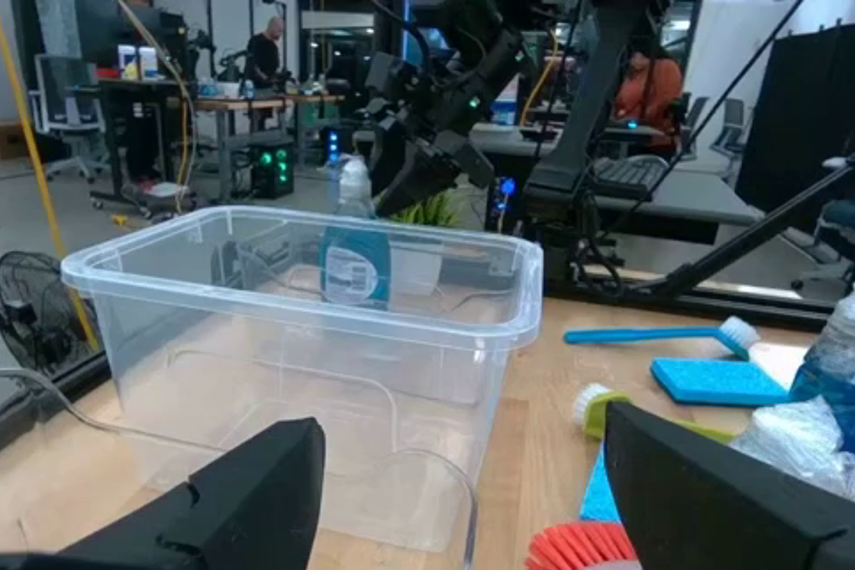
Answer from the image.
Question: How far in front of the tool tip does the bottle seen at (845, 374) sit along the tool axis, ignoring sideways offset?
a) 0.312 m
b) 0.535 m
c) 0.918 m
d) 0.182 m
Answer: d

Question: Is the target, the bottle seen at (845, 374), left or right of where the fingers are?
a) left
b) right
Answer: b

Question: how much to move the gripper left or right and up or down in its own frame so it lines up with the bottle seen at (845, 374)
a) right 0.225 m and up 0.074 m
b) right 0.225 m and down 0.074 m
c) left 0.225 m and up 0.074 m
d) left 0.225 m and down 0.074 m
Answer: b

